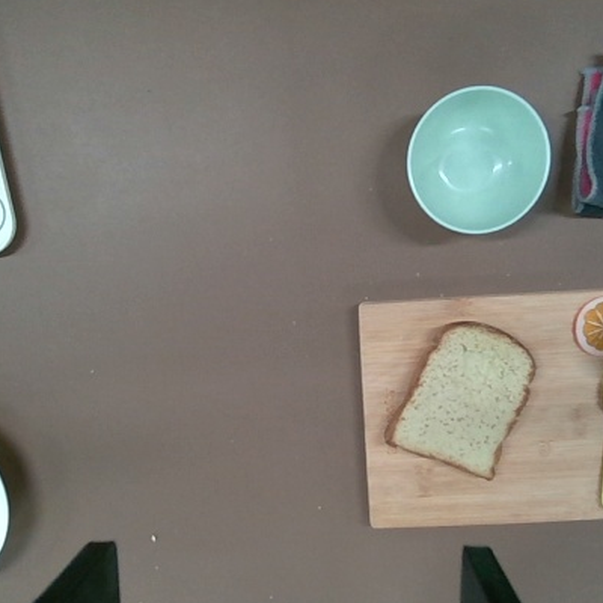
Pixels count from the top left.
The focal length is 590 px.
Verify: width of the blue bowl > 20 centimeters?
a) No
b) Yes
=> a
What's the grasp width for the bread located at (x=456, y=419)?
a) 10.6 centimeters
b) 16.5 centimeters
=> a
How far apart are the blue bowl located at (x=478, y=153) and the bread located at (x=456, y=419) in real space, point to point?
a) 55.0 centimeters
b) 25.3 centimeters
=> b
